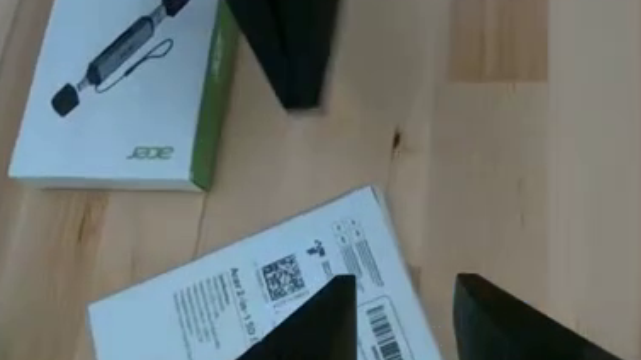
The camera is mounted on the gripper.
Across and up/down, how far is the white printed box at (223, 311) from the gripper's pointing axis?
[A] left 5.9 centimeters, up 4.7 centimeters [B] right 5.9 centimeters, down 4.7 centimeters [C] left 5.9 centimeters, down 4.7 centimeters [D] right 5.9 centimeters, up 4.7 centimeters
C

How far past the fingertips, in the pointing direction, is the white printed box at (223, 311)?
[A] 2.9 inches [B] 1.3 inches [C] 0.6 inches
A

